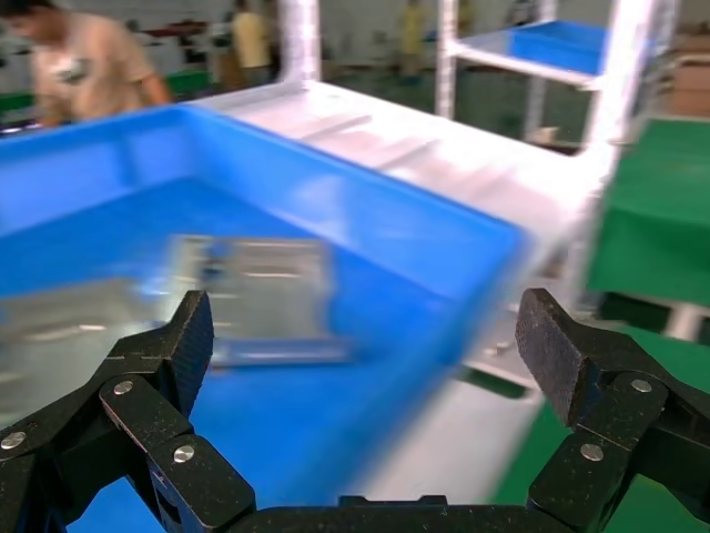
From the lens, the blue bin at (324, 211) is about 423 mm away.
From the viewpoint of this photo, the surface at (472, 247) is 343 mm away.
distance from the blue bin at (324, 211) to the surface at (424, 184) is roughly 175 mm
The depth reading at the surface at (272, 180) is 449 mm.
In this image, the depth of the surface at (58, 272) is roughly 362 mm.
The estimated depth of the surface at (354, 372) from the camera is 305 mm.
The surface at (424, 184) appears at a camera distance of 555 mm.
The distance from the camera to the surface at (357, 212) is 400 mm.
